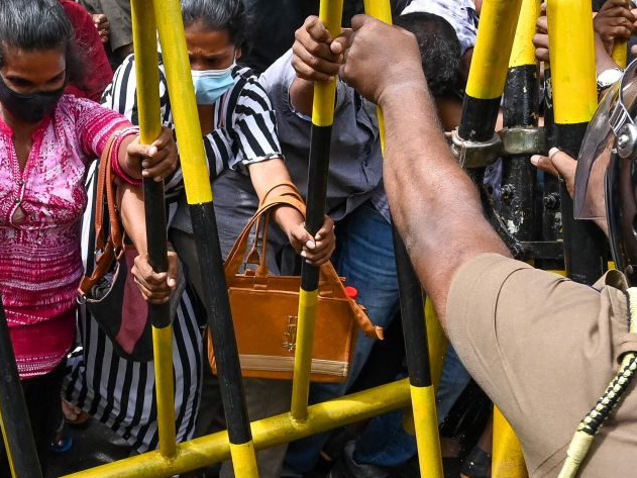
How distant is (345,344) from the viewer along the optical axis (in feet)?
7.09

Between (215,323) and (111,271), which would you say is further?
(111,271)

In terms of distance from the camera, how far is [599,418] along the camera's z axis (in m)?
1.12

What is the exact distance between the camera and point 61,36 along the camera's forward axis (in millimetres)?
2355

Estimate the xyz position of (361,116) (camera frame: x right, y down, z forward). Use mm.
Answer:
(123, -347, 2832)

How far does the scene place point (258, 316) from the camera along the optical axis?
2.16m

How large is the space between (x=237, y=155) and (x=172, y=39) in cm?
122

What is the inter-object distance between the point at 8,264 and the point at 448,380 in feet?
4.80

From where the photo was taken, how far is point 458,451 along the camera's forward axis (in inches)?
135

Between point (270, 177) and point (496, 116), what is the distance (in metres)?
0.82

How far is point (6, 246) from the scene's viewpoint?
2.45 meters

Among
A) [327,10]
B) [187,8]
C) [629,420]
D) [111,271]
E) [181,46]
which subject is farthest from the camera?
[187,8]

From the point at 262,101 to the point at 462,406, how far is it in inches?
53.4

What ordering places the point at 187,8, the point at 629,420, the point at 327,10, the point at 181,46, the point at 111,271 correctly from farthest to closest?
the point at 187,8 → the point at 111,271 → the point at 327,10 → the point at 181,46 → the point at 629,420

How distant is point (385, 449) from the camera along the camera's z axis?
313 centimetres

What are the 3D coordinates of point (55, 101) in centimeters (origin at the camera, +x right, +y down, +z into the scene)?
(-65, -33, 241)

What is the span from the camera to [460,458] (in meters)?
3.42

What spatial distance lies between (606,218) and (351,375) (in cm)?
140

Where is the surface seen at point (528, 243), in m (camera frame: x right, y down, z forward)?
(0.51, 0.01, 2.43)

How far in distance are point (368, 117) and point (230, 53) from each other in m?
0.44

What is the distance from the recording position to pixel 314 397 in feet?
10.3

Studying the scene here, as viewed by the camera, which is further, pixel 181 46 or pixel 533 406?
pixel 181 46

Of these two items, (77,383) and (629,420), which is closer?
(629,420)
